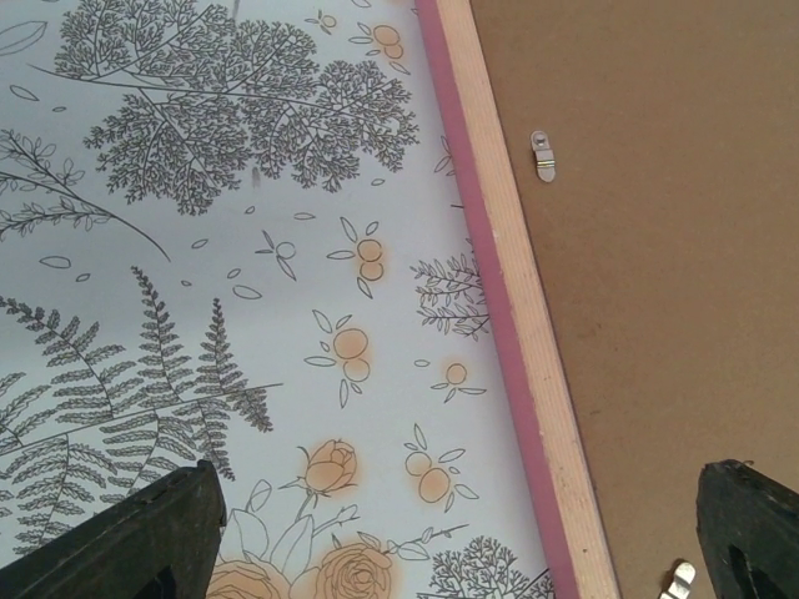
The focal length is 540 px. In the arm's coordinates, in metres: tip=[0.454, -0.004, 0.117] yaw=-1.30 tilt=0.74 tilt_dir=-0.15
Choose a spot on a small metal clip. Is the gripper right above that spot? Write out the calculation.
Small metal clip: at (542, 146)
Where the gripper would land: (353, 457)
Offset right in the image ≈ 0.079 m
Offset up in the image ≈ 0.131 m
Image right, in the arm's axes = (cos(yaw), sin(yaw)) = (cos(-1.30), sin(-1.30)) = (0.267, -0.964)
Image up, in the arm's axes = (-sin(yaw), cos(yaw)) = (0.964, 0.267)
Move = offset right · image right + offset up · image up = 0.079 · (0.267, -0.964) + 0.131 · (0.964, 0.267) = (0.147, -0.041) m
New position = tip + move = (0.454, -0.004) + (0.147, -0.041) = (0.601, -0.045) m
Length of the move = √(0.147² + (-0.041)²) = 0.153 m
Lined up (within 0.02 m)? 0.153 ≥ 0.02, so no
